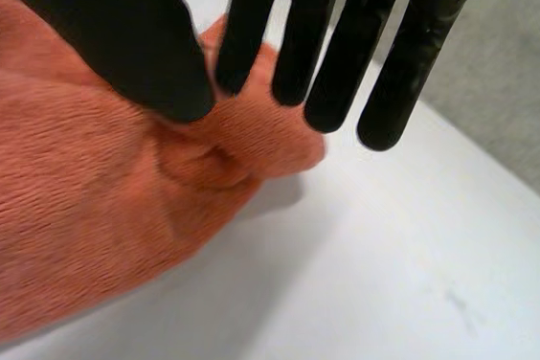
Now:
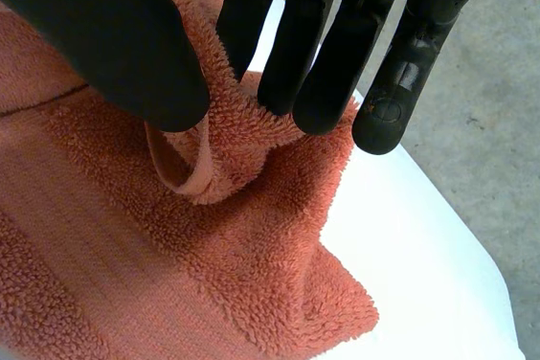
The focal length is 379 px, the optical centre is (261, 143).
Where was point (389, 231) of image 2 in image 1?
[472, 226]
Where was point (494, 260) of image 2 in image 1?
out of view
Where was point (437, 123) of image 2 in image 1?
[509, 115]
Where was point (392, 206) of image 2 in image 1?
[472, 202]
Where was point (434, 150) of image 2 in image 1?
[512, 144]
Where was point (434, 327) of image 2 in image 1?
[538, 317]
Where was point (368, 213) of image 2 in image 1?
[446, 211]
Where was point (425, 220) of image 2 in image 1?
[513, 214]
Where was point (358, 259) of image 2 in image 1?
[441, 253]
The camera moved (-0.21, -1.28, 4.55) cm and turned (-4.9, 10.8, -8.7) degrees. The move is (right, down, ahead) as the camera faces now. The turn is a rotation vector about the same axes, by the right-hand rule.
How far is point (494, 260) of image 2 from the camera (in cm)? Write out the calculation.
Match in image 1: out of view, so can't triangulate
Depth ≈ 61.3 cm
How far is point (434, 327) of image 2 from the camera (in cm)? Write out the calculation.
Match in image 1: (538, 317)
Lens distortion: small
With the camera's turn undone = (538, 317) rotated by (4.9, -10.8, 8.7) degrees = (411, 293)
Parallax in y = 293 − 327 = -34 px
Pixels from centre = 293 − 143 = 150 px
Depth = (focal length × move down − pixels from centre × move ahead) ÷ parallax = (379 × (-1.28) − 150 × 4.55) ÷ (-34) = (-485.12 − 682.5) ÷ (-34) = -1167.62 ÷ (-34) = 34.3 cm
